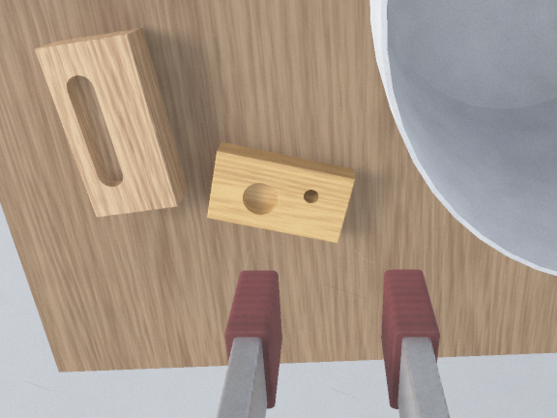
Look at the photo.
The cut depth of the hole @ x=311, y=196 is 0.009 m.
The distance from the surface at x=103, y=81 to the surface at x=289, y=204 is 0.100 m.
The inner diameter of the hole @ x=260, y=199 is 0.017 m.
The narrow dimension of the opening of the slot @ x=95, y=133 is 0.012 m.
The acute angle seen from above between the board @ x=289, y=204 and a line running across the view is 11°.
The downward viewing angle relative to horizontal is 63°.
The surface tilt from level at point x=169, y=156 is 90°.
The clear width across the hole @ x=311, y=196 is 0.007 m.
